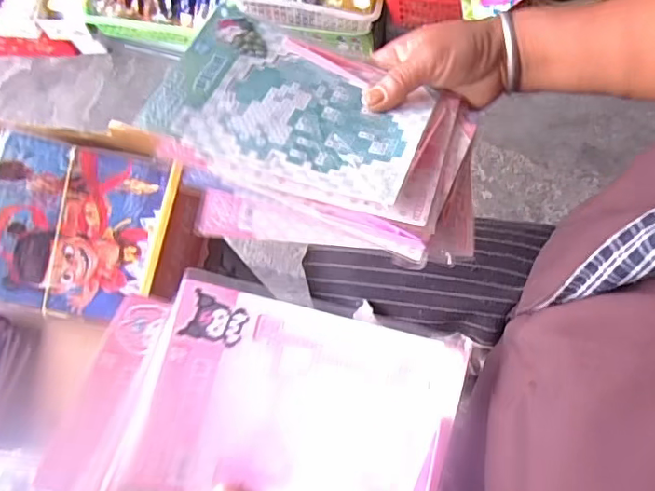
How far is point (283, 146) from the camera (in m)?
0.35
